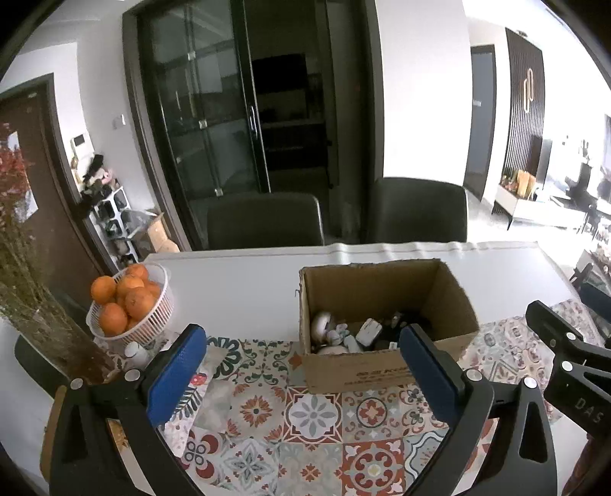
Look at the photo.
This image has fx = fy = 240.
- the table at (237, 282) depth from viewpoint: 570 mm
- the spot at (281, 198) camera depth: 667 mm
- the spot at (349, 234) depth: 1865 mm
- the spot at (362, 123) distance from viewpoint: 1306 mm
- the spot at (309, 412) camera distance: 316 mm
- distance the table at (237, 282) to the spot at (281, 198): 272 mm
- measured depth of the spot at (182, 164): 1431 mm
